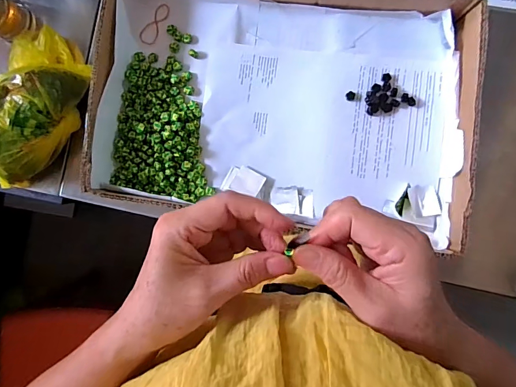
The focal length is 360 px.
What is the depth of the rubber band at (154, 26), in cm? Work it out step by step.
Edge pixels: (168, 5), (143, 44)
Real size ≈ 6.1 cm
Size in the image = √((168 - 143)² + (44 - 5)²) = 46 px
Distance from the camera = focal length × real size / size in the image = 360 × 6.1 / 46 = 47.7 cm
